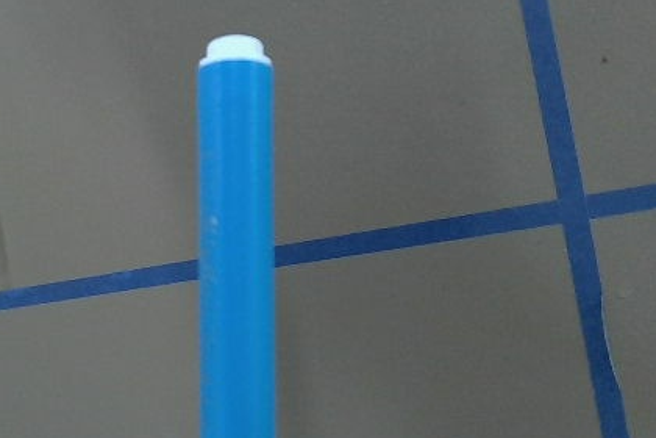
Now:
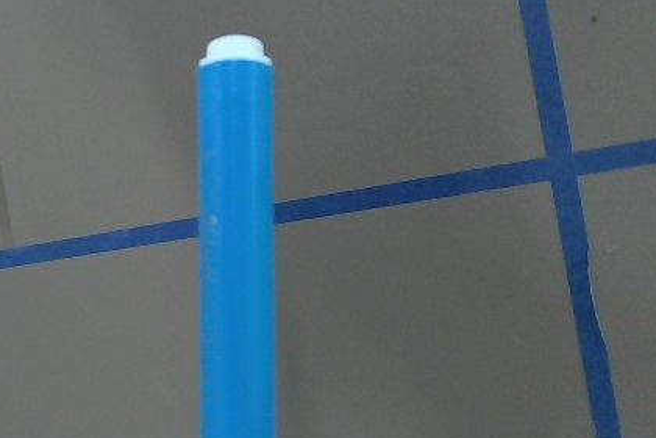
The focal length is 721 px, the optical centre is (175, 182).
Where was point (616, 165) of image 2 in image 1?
[629, 208]
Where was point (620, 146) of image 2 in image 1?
[633, 189]
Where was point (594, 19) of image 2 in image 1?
[605, 60]
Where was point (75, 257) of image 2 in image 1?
[76, 299]
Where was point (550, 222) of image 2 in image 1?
[563, 266]
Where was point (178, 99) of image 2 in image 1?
[180, 138]
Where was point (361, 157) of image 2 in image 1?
[368, 198]
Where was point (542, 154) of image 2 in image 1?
[554, 196]
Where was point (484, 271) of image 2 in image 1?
[496, 315]
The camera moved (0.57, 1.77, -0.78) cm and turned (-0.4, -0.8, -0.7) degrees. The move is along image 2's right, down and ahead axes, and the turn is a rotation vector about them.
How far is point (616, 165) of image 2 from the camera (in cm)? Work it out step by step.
Match in image 1: (629, 208)
Lens distortion: small
Corrected for the turn = (629, 208) rotated by (0.4, 0.8, 0.7) degrees = (643, 209)
Parallax in y = 209 - 165 = 44 px
Pixels from centre = 209 - 182 = 27 px
Depth = (focal length * move down - pixels from centre * move ahead) / parallax = (721 * 1.77 - 27 * (-0.78)) / 44 = (1276.17 - (-21.06)) / 44 = 1297.23 / 44 = 29.5 cm
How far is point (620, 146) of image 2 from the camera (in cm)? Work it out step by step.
Match in image 1: (633, 189)
Lens distortion: small
Corrected for the turn = (633, 189) rotated by (0.4, 0.8, 0.7) degrees = (647, 190)
Parallax in y = 190 - 146 = 44 px
Pixels from centre = 190 - 182 = 8 px
Depth = (focal length * move down - pixels from centre * move ahead) / parallax = (721 * 1.77 - 8 * (-0.78)) / 44 = (1276.17 - (-6.24)) / 44 = 1282.41 / 44 = 29.1 cm
